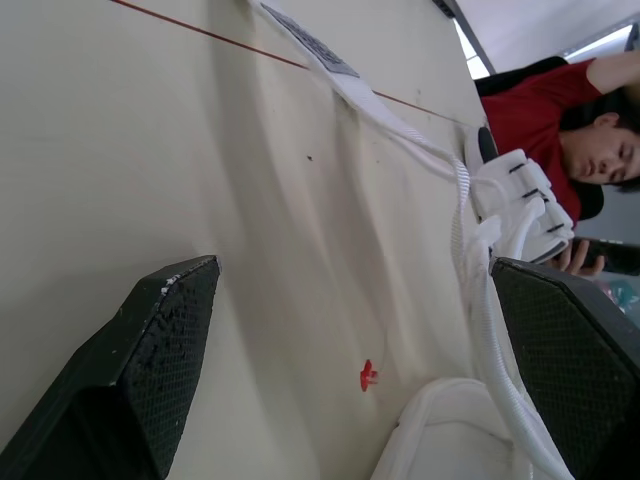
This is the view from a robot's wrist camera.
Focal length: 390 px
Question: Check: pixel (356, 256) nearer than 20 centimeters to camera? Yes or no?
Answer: yes

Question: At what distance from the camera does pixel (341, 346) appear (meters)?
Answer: Somewhere near 0.140 meters.

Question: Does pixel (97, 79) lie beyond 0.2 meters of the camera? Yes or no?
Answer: no

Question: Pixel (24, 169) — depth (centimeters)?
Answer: About 7.2 centimeters from the camera.

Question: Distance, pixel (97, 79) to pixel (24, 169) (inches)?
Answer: Approximately 1.1 inches.

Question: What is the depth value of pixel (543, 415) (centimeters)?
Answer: I'd estimate 7.6 centimeters.

